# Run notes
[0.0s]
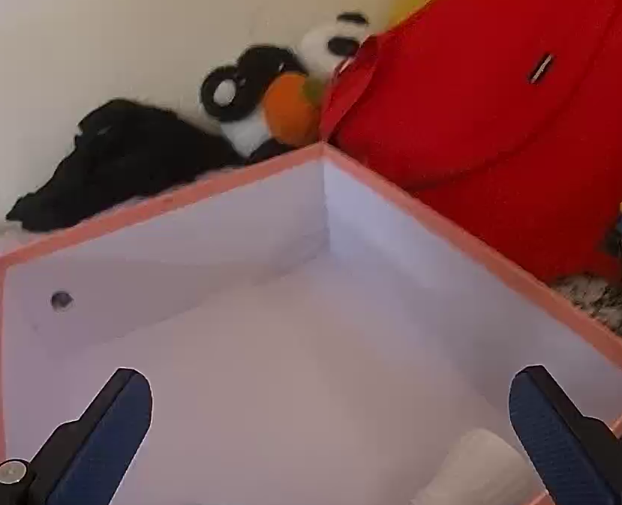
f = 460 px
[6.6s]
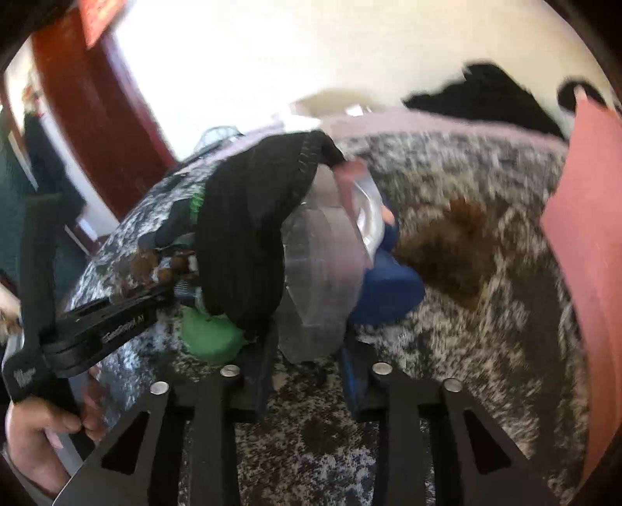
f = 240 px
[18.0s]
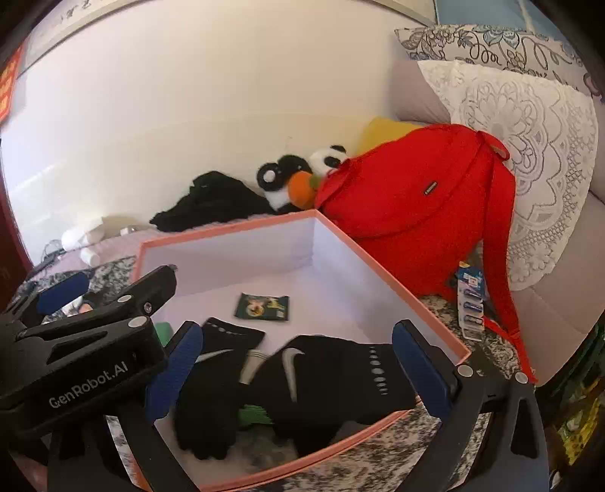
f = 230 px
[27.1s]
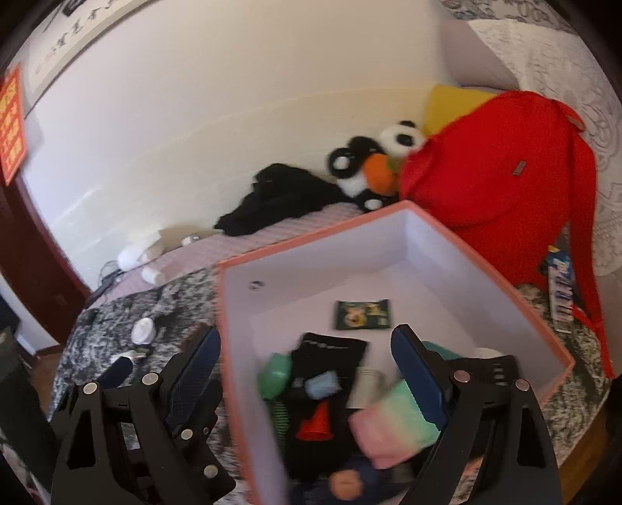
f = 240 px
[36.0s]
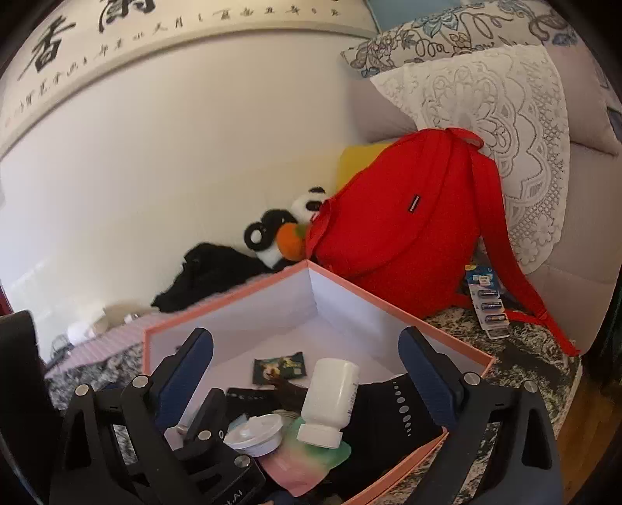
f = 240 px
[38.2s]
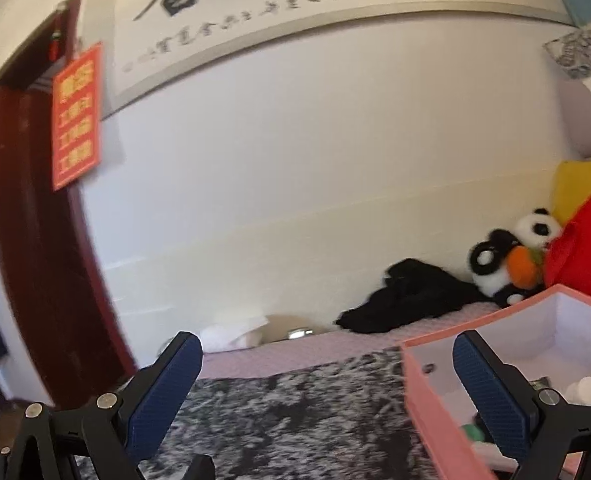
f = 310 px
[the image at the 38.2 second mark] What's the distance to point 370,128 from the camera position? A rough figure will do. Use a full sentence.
The range from the camera to point 370,128 is 31 inches.
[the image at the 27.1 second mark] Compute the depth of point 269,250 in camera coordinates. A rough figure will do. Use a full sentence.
The estimated depth of point 269,250 from the camera is 13 inches.
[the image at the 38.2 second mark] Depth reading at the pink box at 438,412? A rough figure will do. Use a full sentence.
The pink box at 438,412 is at a depth of 10 inches.
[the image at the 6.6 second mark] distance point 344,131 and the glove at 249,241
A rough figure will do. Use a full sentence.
The straight-line distance between point 344,131 and the glove at 249,241 is 14 inches.
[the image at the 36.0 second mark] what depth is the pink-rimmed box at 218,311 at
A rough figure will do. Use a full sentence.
From where the picture was taken, the pink-rimmed box at 218,311 is about 15 inches away.
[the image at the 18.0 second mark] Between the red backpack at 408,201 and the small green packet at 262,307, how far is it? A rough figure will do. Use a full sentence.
Between the small green packet at 262,307 and the red backpack at 408,201, the distance is 14 inches.
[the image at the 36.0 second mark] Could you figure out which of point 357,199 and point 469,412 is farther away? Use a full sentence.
Comparing point 469,412 and point 357,199, the more distant object is point 357,199.
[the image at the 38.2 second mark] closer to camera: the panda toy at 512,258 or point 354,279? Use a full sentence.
Of the panda toy at 512,258 and point 354,279, nearest the camera position is the panda toy at 512,258.
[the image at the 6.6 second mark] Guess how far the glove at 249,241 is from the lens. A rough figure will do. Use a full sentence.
The distance between the lens and the glove at 249,241 is 4 inches.
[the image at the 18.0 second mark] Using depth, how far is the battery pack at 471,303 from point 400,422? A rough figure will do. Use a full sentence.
The Euclidean distance from the battery pack at 471,303 to point 400,422 measures 12 inches.
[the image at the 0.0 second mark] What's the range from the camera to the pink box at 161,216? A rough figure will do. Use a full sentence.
In camera coordinates, the pink box at 161,216 has a depth of 15 inches.
